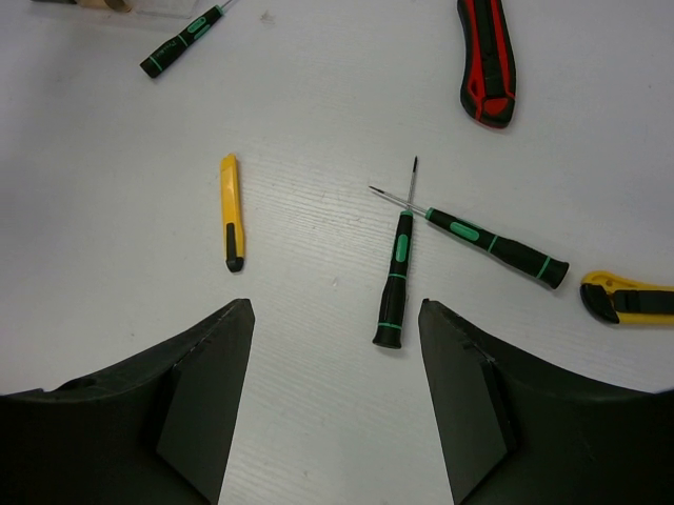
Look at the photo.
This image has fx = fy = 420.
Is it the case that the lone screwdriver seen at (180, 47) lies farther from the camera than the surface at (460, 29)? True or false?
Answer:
True.
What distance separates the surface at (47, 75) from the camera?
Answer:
44.2 cm.
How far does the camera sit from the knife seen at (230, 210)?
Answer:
33.1 cm.
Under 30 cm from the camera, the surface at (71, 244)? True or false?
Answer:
False.
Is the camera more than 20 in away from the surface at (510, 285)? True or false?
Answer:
False.
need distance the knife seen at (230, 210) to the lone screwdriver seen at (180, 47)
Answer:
19.2 cm.
